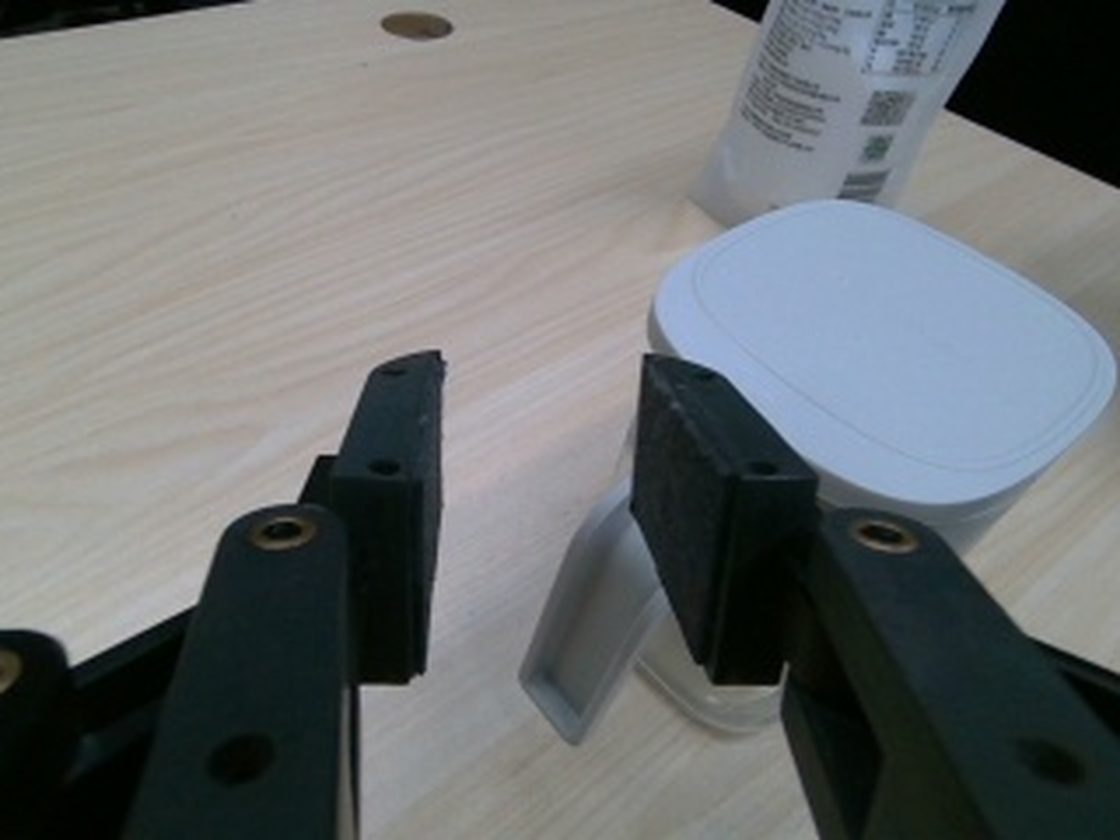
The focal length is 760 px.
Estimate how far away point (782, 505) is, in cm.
8.0
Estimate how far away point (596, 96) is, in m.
0.468
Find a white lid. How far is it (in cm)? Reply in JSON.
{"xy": [922, 372], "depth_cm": 13.6}
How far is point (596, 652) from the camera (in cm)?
16.4
